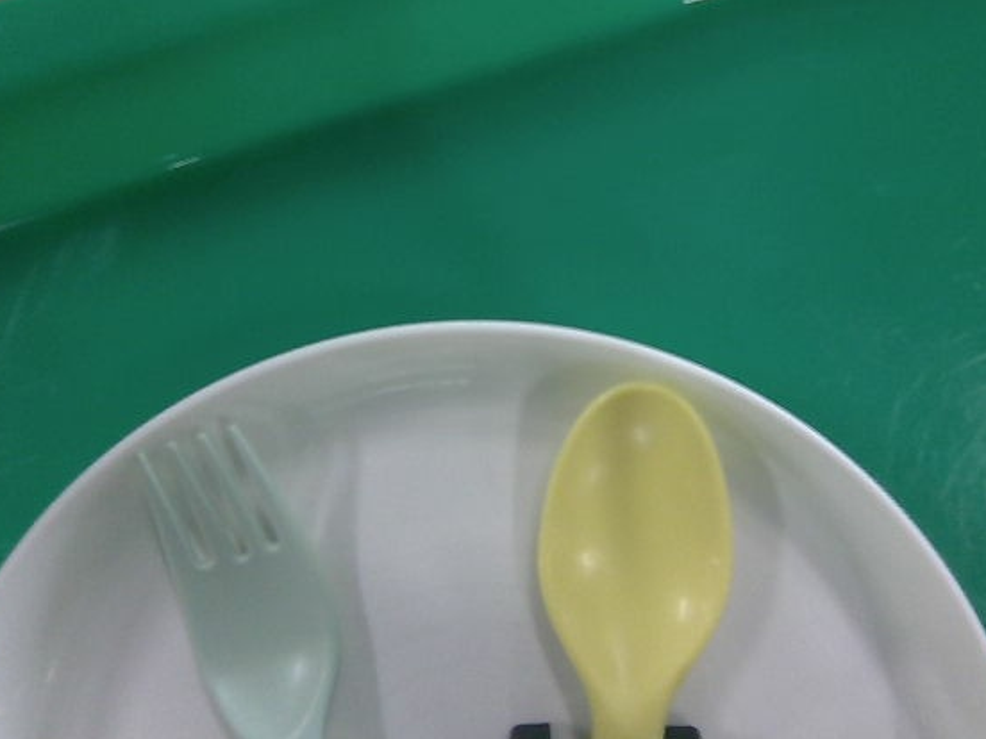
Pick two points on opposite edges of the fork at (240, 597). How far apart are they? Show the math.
Physical span ≈ 2.5 cm
Endpoints: (184, 616), (318, 572)
Span in the image = sqrt((318 - 184)^2 + (616 - 572)^2) = 141 px
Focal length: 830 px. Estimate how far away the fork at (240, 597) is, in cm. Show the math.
Distance = focal length * physical span / span in the image = 830 * 2.5 / 141 = 14.7 cm
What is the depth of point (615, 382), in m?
0.149
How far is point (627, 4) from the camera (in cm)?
15.2
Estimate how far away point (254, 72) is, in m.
0.141
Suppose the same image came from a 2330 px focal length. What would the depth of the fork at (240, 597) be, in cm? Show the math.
Distance = focal length * physical span / span in the image = 2330 * 2.5 / 141 = 41.3 cm
